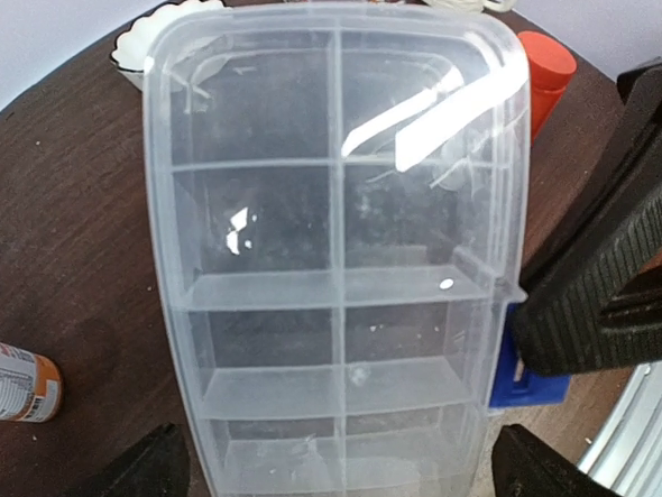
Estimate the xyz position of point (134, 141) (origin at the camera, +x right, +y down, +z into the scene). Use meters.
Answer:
(-0.189, -0.102, 0.319)

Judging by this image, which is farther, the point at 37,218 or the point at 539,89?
the point at 37,218

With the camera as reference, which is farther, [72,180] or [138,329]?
[72,180]

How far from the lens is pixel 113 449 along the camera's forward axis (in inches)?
8.27

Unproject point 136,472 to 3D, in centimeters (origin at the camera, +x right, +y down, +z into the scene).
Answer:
(-4.4, 5.0, 6.7)

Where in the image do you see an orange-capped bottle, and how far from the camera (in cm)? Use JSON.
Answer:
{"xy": [546, 71], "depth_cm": 21.7}

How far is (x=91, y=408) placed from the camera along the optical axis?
22.1 centimetres

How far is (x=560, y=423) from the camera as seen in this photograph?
0.716 feet

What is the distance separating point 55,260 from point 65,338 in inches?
2.84

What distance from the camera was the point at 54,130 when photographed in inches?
13.06

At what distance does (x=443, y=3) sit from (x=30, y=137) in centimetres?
52.8

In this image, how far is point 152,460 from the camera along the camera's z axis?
0.074 m

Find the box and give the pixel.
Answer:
(339, 256)

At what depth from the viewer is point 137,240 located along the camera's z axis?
0.907 ft

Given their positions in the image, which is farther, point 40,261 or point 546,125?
point 546,125

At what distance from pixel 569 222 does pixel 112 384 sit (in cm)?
28.2

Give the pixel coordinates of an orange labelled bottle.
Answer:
(14, 379)

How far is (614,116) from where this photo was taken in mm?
349

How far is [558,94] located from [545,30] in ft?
1.047

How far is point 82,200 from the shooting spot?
29.3cm
